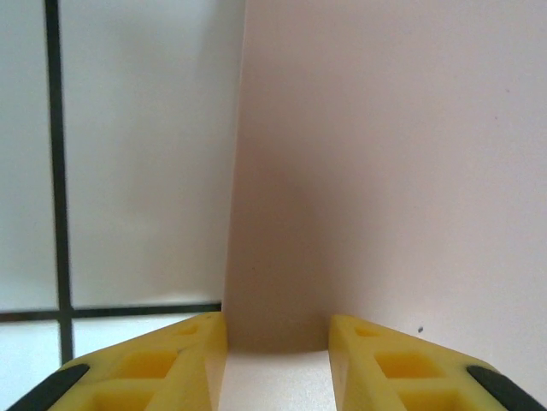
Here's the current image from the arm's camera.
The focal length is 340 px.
Input: distance from camera to the card at (385, 171)?
1. 5 cm
2. 11 cm
Output: 2.
Input: Compute the depth of the point at (213, 265) in camera coordinates.
1. 11 cm
2. 5 cm
Output: 1.
Input: What's the camera depth reading for the point at (473, 173)?
1. 11 cm
2. 18 cm
Output: 1.
